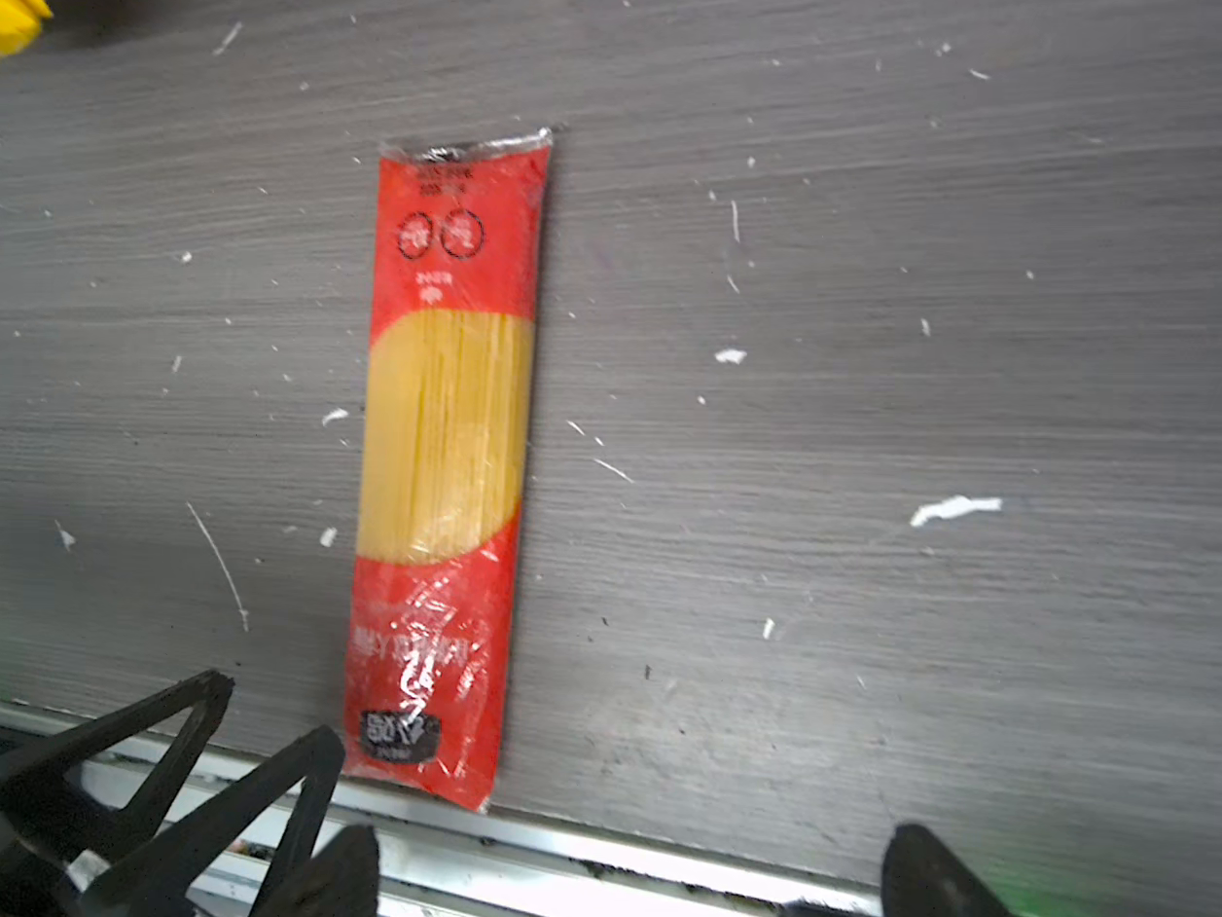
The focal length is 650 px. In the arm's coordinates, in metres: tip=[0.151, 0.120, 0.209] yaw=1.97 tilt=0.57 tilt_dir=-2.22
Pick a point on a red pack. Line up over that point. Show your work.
Red pack: at (459, 195)
Spot straight below the gripper: (793, 615)
Error right in the picture ≈ -0.150 m
Error up in the picture ≈ 0.178 m
Picture right, in the arm's axes = (cos(yaw), sin(yaw)) = (cos(1.97), sin(1.97)) = (-0.389, 0.921)
Picture up, in the arm's axes = (-sin(yaw), cos(yaw)) = (-0.921, -0.389)
Move = error right × picture right + error up × picture up = -0.150 × (-0.389, 0.921) + 0.178 × (-0.921, -0.389) = (-0.106, -0.207) m
New position = tip + move = (0.151, 0.120) + (-0.106, -0.207) = (0.045, -0.087) m
Distance to move = √((-0.106)² + (-0.207)²) = 0.233 m
Lined up before the move (within 0.02 m)? 0.233 ≥ 0.02, so no
